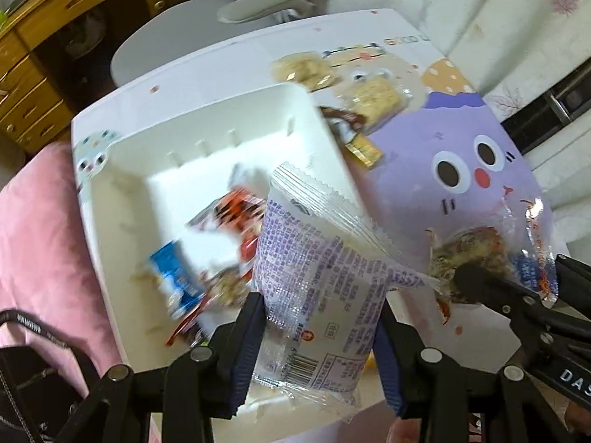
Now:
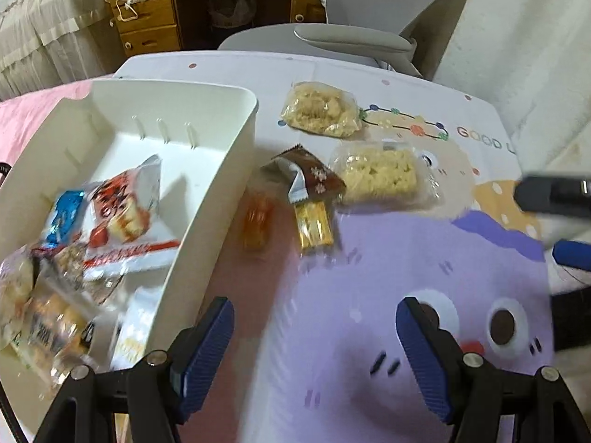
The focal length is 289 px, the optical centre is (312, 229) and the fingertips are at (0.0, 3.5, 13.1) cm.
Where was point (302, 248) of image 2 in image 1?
[368, 167]
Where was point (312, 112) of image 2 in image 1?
[303, 78]
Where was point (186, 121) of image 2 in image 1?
[229, 129]
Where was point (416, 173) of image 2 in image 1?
[392, 88]
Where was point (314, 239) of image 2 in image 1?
[372, 158]
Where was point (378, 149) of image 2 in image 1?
[358, 83]
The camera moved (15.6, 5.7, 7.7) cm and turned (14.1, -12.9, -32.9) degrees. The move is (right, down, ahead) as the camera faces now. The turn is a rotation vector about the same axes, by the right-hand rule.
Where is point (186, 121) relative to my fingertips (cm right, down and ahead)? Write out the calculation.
In image 1: (229, 129)
Lens distortion: too large to triangulate
Estimated depth ≈ 25.7 cm
Right of the camera ≈ -12.7 cm
Down from the camera ≈ -10.9 cm
Offset = (right, down, depth) - fingertips = (-12.7, -10.9, 25.7) - (0.0, 3.5, 13.1) = (-12.7, -14.4, 12.6) cm
Would closing now pinch that exact spot? no
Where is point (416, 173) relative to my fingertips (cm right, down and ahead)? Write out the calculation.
In image 1: (392, 88)
Lens distortion: too large to triangulate
Estimated depth ≈ 27.0 cm
Right of the camera ≈ 10.3 cm
Down from the camera ≈ -5.5 cm
Offset = (right, down, depth) - fingertips = (10.3, -5.5, 27.0) - (0.0, 3.5, 13.1) = (10.3, -9.0, 13.9) cm
Would closing now pinch that exact spot? no
